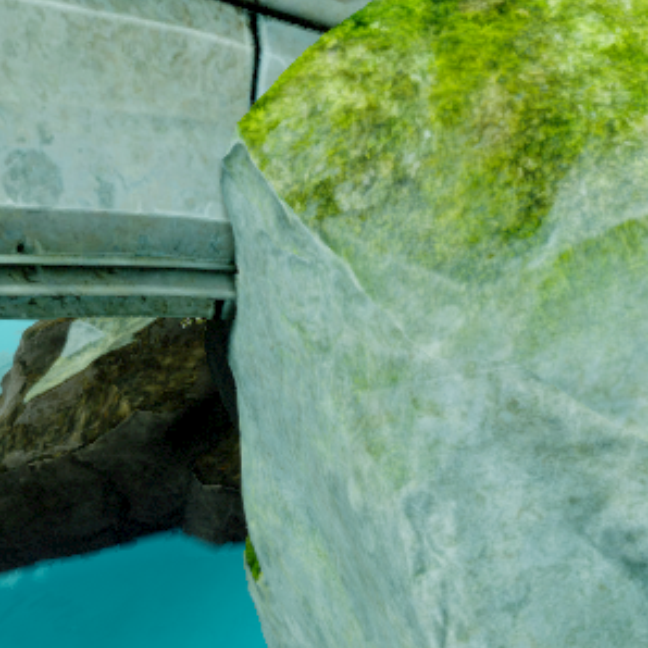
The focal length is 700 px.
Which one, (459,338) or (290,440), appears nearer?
(459,338)

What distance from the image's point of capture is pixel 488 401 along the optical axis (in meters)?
1.32

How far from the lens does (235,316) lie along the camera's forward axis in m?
2.21

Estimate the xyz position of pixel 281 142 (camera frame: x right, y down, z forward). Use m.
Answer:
(-0.08, -0.41, 1.65)

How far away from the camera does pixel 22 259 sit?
6.00 feet

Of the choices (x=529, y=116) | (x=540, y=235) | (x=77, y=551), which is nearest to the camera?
(x=540, y=235)

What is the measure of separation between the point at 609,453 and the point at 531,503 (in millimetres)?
198

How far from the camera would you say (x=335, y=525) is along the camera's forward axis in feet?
6.06

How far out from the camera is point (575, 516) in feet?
4.45

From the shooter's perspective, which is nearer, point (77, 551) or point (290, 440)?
point (290, 440)

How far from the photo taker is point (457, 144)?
1469 mm

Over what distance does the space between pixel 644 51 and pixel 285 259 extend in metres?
0.93

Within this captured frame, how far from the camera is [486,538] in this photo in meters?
1.37

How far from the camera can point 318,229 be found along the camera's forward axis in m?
1.53

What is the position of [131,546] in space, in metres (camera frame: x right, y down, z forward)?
(-2.02, 2.46, 8.04)

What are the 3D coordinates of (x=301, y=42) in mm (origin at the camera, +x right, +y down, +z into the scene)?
(-44, -773, 2008)

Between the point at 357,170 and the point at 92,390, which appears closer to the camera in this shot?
the point at 357,170

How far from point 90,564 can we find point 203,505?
1915mm

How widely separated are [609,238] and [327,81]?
789 millimetres

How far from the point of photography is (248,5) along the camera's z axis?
1.94 meters

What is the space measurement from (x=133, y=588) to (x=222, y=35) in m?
7.27

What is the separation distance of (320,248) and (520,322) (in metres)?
0.48

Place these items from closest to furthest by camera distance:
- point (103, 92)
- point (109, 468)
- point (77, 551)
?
1. point (103, 92)
2. point (109, 468)
3. point (77, 551)
